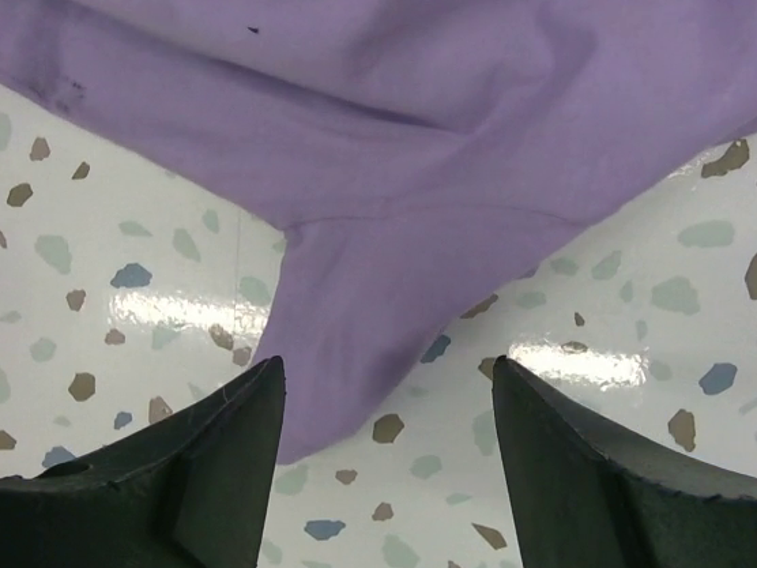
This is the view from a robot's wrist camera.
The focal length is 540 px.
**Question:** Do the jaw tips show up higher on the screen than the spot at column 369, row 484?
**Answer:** Yep

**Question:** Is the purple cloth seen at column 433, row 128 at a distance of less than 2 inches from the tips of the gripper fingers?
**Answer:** Nope

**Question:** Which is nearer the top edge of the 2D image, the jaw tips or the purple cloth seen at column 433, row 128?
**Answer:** The purple cloth seen at column 433, row 128

